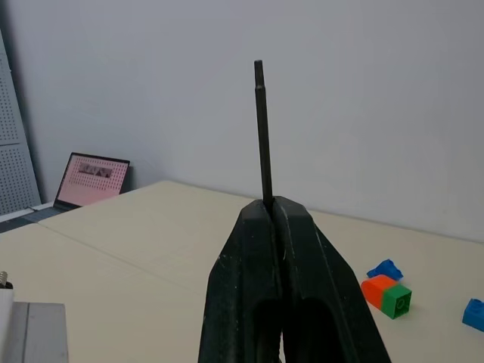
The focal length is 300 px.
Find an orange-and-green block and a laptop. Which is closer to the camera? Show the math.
Orange-and-green block: pixel (383, 293), depth ≈ 36.3 cm
Laptop: pixel (93, 179), depth ≈ 99.6 cm
Depths: 36.3 < 99.6
Closer: orange-and-green block
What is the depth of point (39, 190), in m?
1.306
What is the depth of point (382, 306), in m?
0.367
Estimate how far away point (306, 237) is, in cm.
7.1
